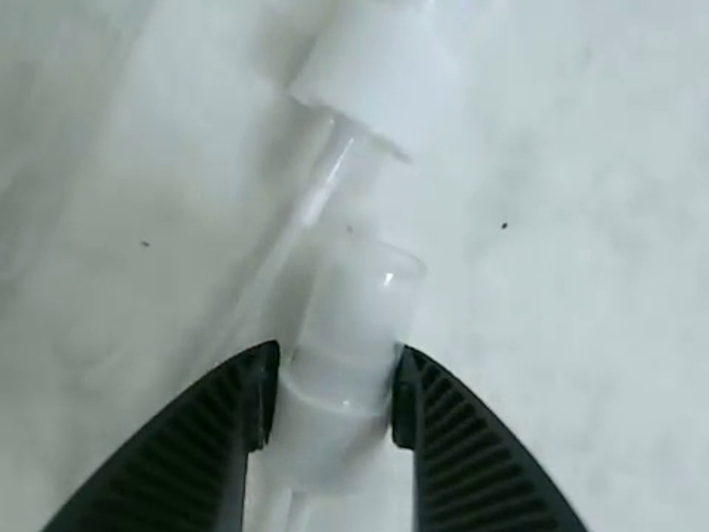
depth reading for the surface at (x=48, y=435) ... 15.0 cm.
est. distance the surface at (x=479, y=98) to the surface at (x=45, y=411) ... 11.9 cm.
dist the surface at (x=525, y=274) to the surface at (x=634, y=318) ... 2.7 cm.
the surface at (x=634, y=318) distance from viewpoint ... 15.2 cm.
